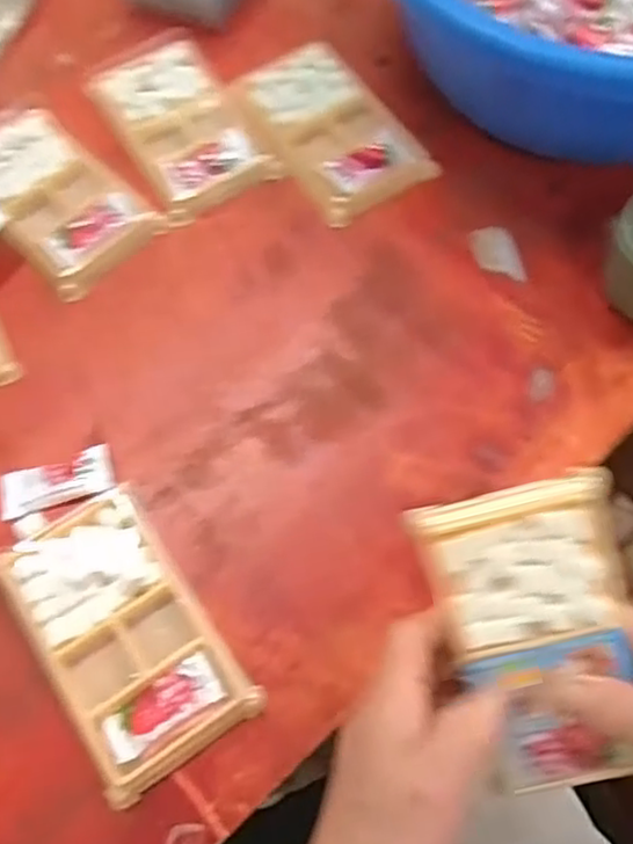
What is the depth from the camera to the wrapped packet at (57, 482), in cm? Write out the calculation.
Edges: (0, 500), (113, 464)
Actual span across the line of sight ≈ 6.5 cm
Span in pixels = √((113 − 0)² + (500 − 464)²) = 119 px
Focal length ≈ 790 px
Distance from the camera = focal length × actual span ÷ span in pixels = 790 × 6.5 ÷ 119 = 43.2 cm
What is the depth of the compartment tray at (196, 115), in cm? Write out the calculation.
Edges: (132, 50), (232, 196)
Actual span across the line of sight ≈ 11.9 cm
Span in pixels = √((232 − 132)² + (196 − 50)²) = 177 px
Distance from the camera = focal length × actual span ÷ span in pixels = 790 × 11.9 ÷ 177 = 53.1 cm
